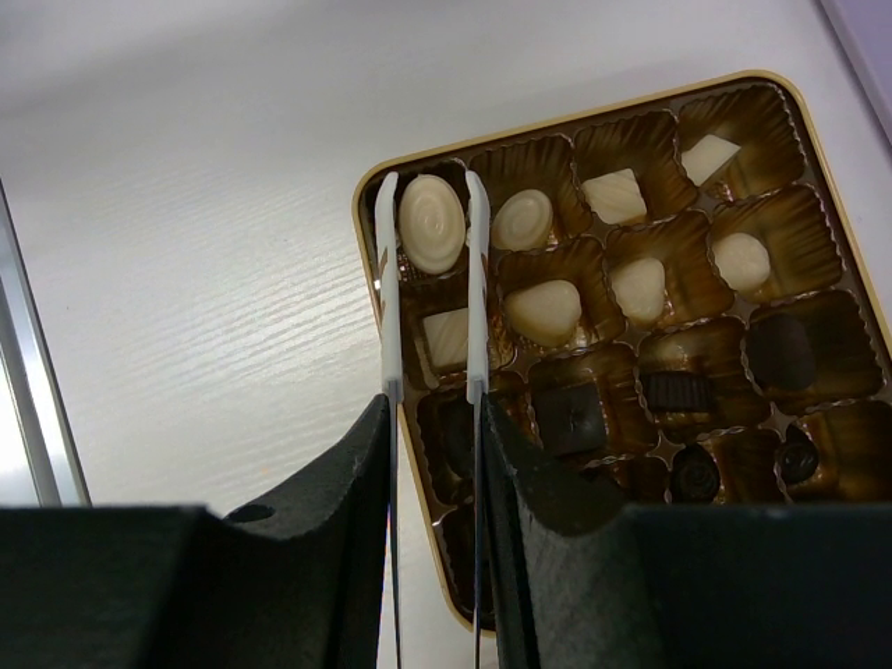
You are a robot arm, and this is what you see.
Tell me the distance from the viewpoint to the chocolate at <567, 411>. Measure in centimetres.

It's about 20.6 cm away.

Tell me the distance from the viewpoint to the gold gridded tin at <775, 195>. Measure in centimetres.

It's about 21.7 cm away.

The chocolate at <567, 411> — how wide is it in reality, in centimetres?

My estimate is 2.5 cm.

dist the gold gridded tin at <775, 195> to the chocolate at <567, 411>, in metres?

About 0.122 m.

